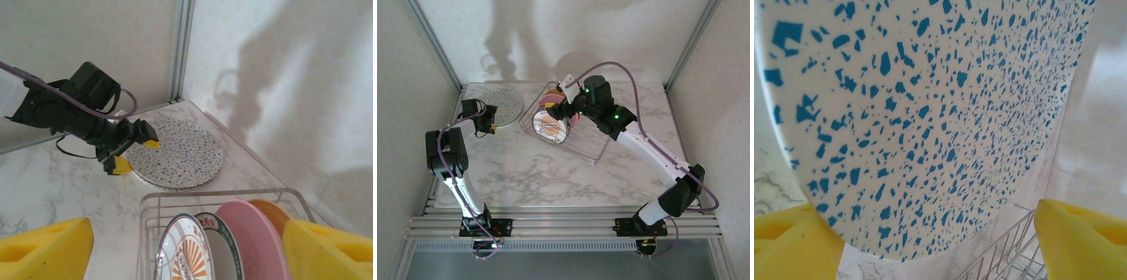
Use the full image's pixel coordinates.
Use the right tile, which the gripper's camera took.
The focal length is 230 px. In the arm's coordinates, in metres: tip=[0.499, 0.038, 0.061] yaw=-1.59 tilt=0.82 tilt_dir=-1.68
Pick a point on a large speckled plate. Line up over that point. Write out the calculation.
Large speckled plate: pixel (929, 116)
Where the gripper would land: (903, 180)
Error right in the image ≈ 0.019 m
Error up in the image ≈ 0.026 m
Image right, in the arm's axes = (cos(yaw), sin(yaw)) = (cos(-1.59), sin(-1.59)) = (-0.019, -1.000)
Image up, in the arm's axes = (-sin(yaw), cos(yaw)) = (1.000, -0.019)
Move = error right * image right + error up * image up = 0.019 * (-0.019, -1.000) + 0.026 * (1.000, -0.019) = (0.026, -0.019) m
Goal = tip + move = (0.499, 0.038) + (0.026, -0.019) = (0.525, 0.019) m
Length of the move = sqrt(0.026^2 + (-0.019)^2) = 0.032 m
Lined up before the move (within 0.02 m)? 0.032 >= 0.02, so no
